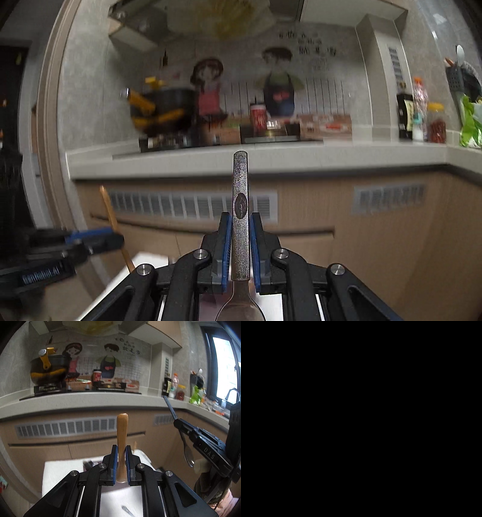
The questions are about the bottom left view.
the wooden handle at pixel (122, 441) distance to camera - 4 inches
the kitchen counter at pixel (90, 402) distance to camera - 13 inches
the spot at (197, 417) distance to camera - 21 inches
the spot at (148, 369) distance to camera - 39 inches
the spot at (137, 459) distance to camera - 4 inches
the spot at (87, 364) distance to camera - 28 inches
